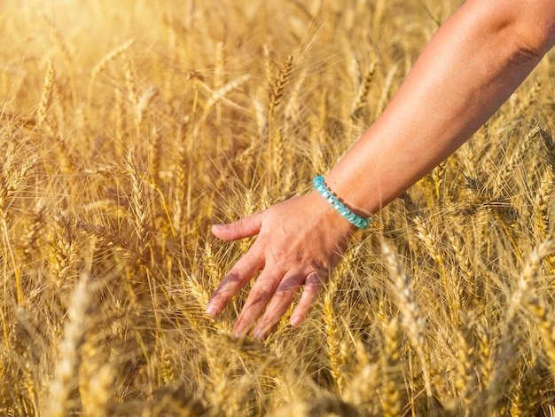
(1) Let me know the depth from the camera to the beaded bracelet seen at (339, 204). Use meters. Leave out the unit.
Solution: 0.764
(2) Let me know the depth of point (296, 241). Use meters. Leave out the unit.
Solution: 0.767
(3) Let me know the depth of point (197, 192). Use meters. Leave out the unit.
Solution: 1.049
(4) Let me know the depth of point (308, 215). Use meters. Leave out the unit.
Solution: 0.772
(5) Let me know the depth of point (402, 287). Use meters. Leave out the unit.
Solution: 0.596
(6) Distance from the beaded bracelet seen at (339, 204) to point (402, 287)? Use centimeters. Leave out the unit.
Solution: 18.2
